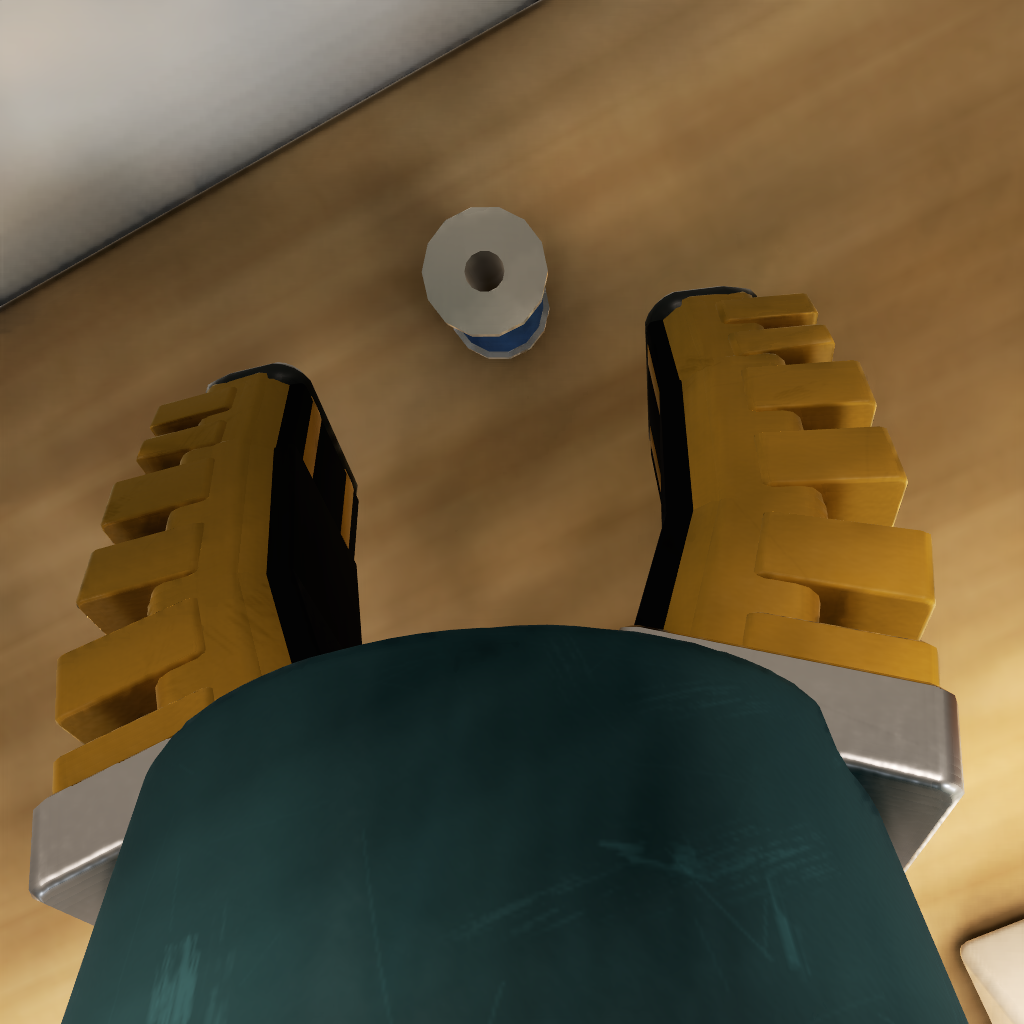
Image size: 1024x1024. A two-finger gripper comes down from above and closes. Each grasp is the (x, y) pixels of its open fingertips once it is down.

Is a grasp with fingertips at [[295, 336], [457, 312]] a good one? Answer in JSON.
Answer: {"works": false, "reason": "finger_hits_object"}

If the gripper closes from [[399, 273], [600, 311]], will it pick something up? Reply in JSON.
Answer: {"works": true}

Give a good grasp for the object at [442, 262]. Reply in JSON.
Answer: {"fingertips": [[410, 338], [585, 263]]}

